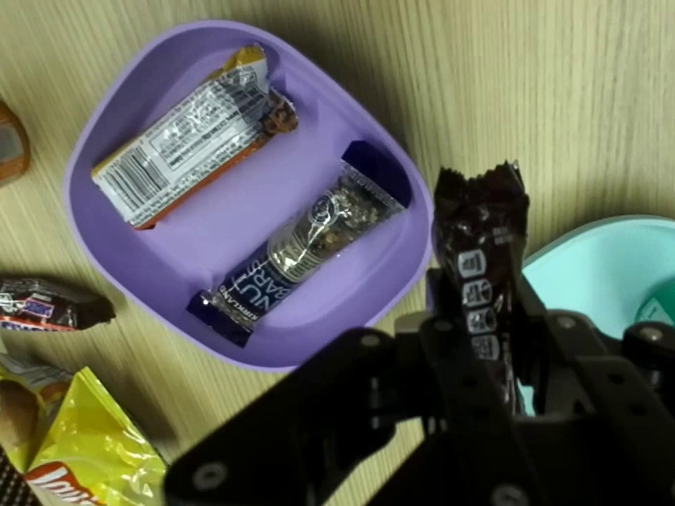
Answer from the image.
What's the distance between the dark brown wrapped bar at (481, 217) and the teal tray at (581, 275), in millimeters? 186 millimeters.
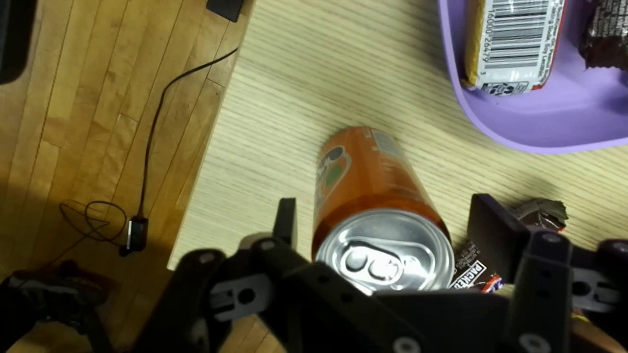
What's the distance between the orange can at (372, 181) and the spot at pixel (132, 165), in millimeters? 1063 millimeters.
